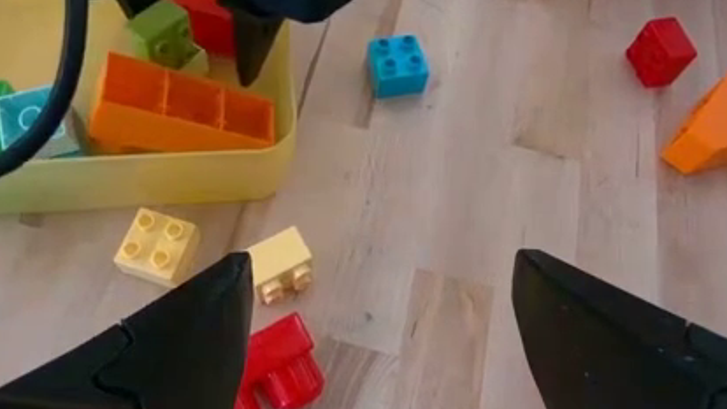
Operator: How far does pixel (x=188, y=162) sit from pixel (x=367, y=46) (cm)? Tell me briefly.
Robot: Pixel (x=367, y=46) and pixel (x=188, y=162) sit about 14.5 centimeters from each other.
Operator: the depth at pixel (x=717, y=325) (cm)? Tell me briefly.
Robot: Pixel (x=717, y=325) is at a depth of 31.9 centimeters.
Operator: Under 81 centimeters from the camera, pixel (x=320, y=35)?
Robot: Yes.
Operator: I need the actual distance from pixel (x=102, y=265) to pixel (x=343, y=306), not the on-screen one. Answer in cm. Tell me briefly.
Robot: Straight-line distance, pixel (x=102, y=265) to pixel (x=343, y=306): 13.1 centimeters.
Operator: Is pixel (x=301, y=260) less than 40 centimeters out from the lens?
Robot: Yes.
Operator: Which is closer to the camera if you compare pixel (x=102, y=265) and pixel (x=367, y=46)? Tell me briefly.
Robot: Comparing pixel (x=102, y=265) with pixel (x=367, y=46), the nearer to the camera is pixel (x=102, y=265).
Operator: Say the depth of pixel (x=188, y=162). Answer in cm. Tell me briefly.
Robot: Looking through the camera, pixel (x=188, y=162) is about 27.3 centimeters away.
